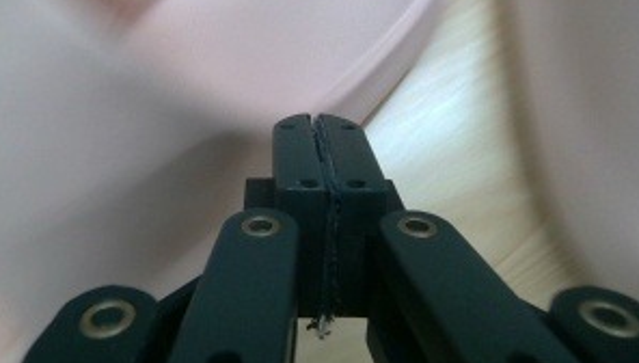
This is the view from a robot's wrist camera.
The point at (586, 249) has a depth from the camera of 0.185 m.
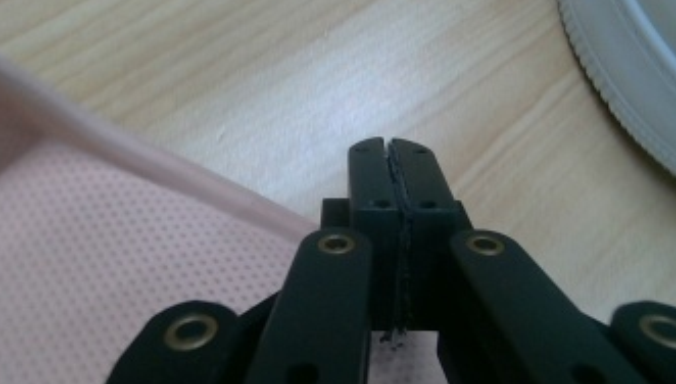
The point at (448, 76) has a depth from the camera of 0.154 m.
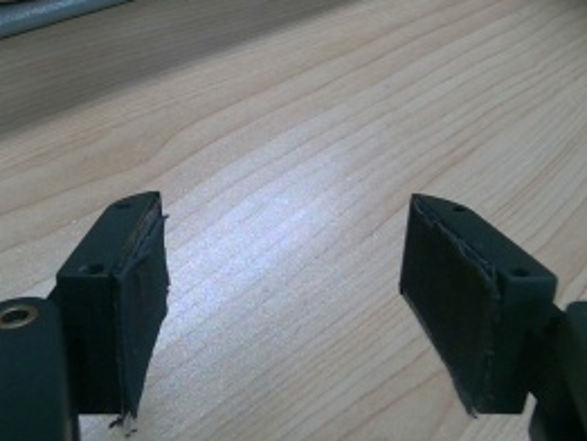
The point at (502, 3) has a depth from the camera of 0.306 m.
